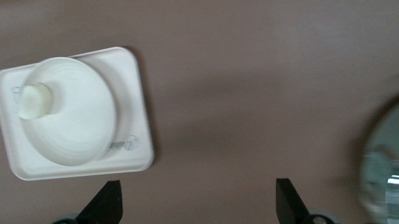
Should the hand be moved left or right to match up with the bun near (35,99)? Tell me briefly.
Left, judging by the image.
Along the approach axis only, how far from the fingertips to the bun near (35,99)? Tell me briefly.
The bun near (35,99): 29.5cm.
